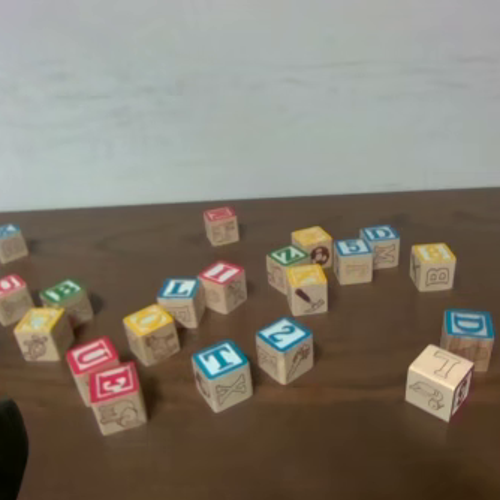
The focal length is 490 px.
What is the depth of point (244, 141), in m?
0.590
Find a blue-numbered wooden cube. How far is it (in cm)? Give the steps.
Position in the image: (469, 324)
Opposite edges: (442, 337), (492, 342)
Size in pixels = √((492 − 442)² + (342 − 337)²) = 50 px
Physical size ≈ 3.2 cm
Depth = focal length × physical size / size in pixels = 490 × 3.2 / 50 = 31.4 cm
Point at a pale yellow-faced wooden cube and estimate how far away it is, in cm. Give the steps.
Position in the image: (42, 330)
Opposite edges: (41, 309), (45, 359)
Size in pixels = √((45 − 41)² + (359 − 309)²) = 50 px
Physical size ≈ 4.0 cm
Depth = focal length × physical size / size in pixels = 490 × 4.0 / 50 = 39.2 cm
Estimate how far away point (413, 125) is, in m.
0.572
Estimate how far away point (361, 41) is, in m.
0.528
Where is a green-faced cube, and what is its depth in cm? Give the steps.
Position in the image: (66, 294)
Opposite edges: (58, 285), (78, 325)
Size in pixels = √((78 − 58)² + (325 − 285)²) = 45 px
Physical size ≈ 3.8 cm
Depth = focal length × physical size / size in pixels = 490 × 3.8 / 45 = 41.4 cm
